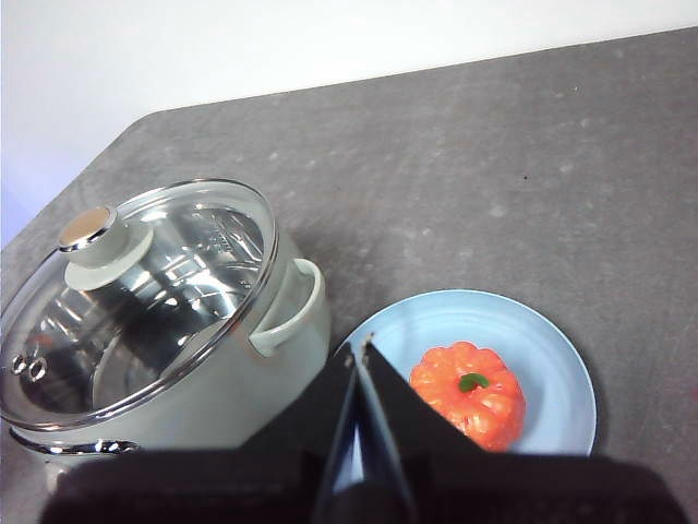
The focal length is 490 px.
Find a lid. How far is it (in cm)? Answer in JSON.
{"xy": [148, 277], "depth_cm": 44.6}
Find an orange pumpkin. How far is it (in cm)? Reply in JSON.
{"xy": [464, 381], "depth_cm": 31.5}
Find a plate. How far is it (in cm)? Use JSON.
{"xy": [420, 322], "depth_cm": 42.5}
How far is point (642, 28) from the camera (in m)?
0.645
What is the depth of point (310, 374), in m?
0.378
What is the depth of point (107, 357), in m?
0.421
